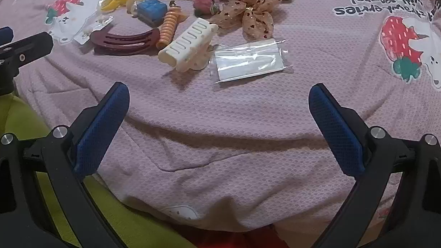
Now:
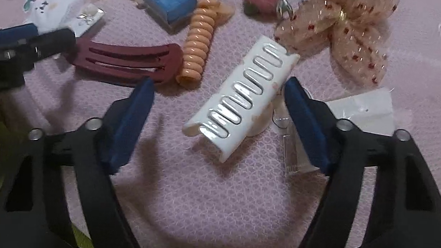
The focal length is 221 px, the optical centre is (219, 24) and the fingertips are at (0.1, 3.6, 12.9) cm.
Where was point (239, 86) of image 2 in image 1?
[185, 36]
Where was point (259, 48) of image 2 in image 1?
[196, 22]
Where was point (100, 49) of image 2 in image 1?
[112, 36]
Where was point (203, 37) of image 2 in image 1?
[171, 25]
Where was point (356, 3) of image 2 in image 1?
[257, 0]
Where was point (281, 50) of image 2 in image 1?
[206, 22]
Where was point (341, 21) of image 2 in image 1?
[246, 10]
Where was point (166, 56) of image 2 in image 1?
[150, 35]
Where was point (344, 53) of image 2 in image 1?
[247, 26]
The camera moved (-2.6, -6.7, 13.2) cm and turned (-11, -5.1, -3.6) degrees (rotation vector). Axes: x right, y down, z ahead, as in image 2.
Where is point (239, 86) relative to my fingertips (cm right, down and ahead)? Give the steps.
Match in image 1: (185, 36)
Lens distortion: small
Corrected for the turn = (185, 36) rotated by (11, 5.1, 3.6) degrees = (205, -8)
Parallax in y = -8 - 86 = -94 px
Pixels from centre = -8 - 24 = -32 px
Depth = (focal length × move down - pixels from centre × move ahead) / parallax = (221 × (-6.7) - (-32) × 13.2) / (-94) = (-1480.7 - (-422.4)) / (-94) = -1058.3 / (-94) = 11.3 cm
Right of the camera ≈ 1.1 cm
Down from the camera ≈ 3.3 cm
From the fingertips = (right, down, depth) - fingertips = (1.1, 3.3, 11.3) - (0.1, 3.6, 12.9) = (1.0, -0.3, -1.6) cm
Between the fingers? yes
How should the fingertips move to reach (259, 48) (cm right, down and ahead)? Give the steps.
Match in image 1: (196, 22)
Lens distortion: small
Corrected for the turn = (196, 22) rotated by (11, 5.1, 3.6) degrees = (217, -22)
Parallax in y = -22 - 48 = -70 px
Pixels from centre = -22 - 24 = -46 px
Depth = (focal length × move down - pixels from centre × move ahead) / parallax = (221 × (-6.7) - (-46) × 13.2) / (-70) = (-1480.7 - (-607.2)) / (-70) = -873.5 / (-70) = 12.5 cm
Right of the camera = (x - centre x) × depth / focal length = (259 - 219) × 12.5 / 221 = 2.3 cm
Down from the camera = (y - centre y) × depth / focal length = (48 - 24) × 12.5 / 221 = 1.4 cm
From the fingertips = (right, down, depth) - fingertips = (2.3, 1.4, 12.5) - (0.1, 3.6, 12.9) = (2.2, -2.2, -0.4) cm
Between the fingers? no
